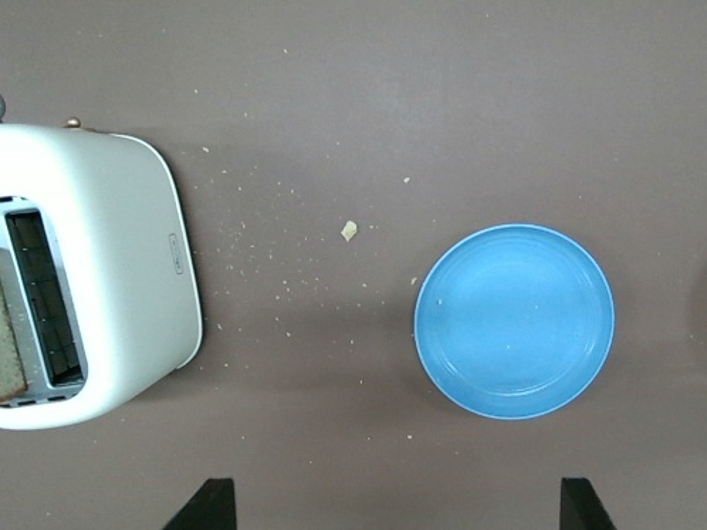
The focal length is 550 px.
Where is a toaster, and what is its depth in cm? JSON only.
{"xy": [78, 211], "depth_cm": 38.3}
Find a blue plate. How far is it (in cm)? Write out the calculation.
Position in the image: (513, 314)
Opposite edges: (415, 321), (614, 321)
Size in the image = 614 − 415 = 199 px
Real size ≈ 19.7 cm
Distance from the camera = focal length × real size ÷ size in the image = 550 × 19.7 ÷ 199 = 54.4 cm
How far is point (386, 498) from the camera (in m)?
0.598
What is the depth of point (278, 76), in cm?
52.1
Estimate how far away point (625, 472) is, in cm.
59.9
